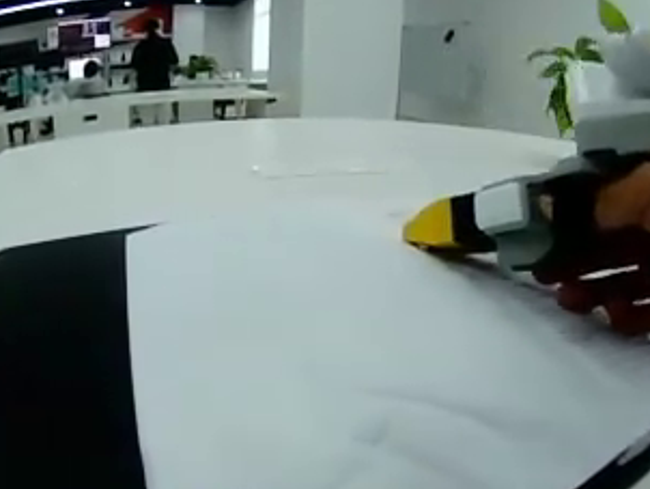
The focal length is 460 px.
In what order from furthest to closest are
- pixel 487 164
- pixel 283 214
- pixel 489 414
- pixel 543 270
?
pixel 487 164
pixel 283 214
pixel 543 270
pixel 489 414

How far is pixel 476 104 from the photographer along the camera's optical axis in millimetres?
3053

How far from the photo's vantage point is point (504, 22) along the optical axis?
2.721m

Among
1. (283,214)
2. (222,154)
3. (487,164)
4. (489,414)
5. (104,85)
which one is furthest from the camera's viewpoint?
(104,85)

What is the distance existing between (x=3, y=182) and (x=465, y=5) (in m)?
3.383

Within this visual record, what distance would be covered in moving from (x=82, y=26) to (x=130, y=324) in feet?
16.794

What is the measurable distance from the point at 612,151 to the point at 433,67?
352.8 centimetres

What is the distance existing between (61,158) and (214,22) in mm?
6497

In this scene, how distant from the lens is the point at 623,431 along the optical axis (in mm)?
139

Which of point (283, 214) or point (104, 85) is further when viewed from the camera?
point (104, 85)

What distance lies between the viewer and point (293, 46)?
107.02 inches

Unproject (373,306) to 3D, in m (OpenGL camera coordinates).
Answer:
(0.024, -0.031, -0.225)

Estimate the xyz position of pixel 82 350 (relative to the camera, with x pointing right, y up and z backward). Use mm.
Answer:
(-111, -46, -183)

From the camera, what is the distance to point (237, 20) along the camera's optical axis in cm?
625.4

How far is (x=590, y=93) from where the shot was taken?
19.9cm

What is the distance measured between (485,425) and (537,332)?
0.257 feet

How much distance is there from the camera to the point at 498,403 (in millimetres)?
158

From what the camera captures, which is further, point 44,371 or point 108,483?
point 44,371

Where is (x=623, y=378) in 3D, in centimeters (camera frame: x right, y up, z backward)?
(13.9, -5.5, -17.0)

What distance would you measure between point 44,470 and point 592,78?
29.8cm

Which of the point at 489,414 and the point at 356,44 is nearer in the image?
the point at 489,414

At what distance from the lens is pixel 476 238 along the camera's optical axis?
0.245 meters

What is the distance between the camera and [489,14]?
281.5 cm
